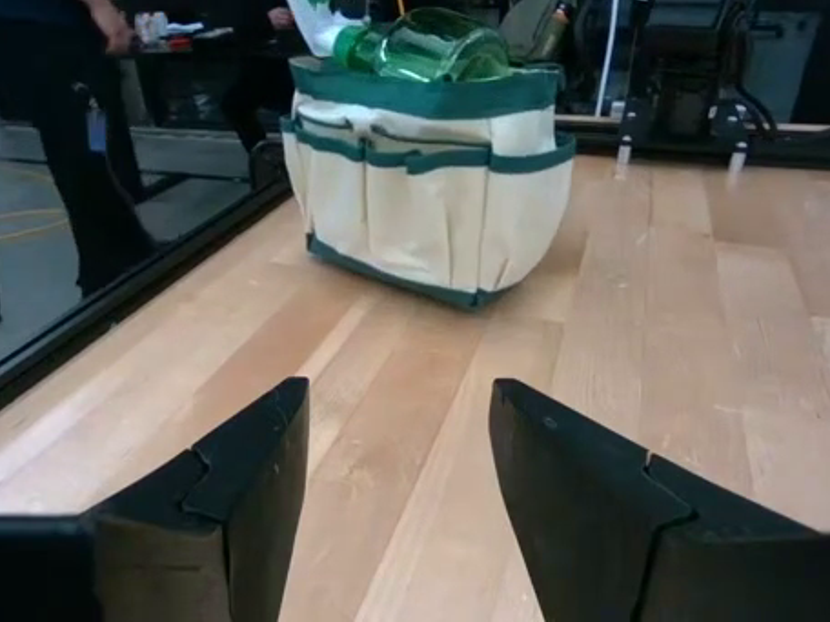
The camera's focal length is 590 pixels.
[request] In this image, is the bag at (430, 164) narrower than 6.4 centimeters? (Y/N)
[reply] N.
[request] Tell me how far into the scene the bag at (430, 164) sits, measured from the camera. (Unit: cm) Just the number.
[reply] 34.8
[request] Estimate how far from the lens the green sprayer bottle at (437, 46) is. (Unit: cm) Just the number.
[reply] 36.0
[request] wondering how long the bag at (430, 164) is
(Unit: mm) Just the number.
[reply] 191
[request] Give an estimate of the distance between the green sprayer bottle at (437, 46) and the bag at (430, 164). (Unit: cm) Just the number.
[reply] 7.7
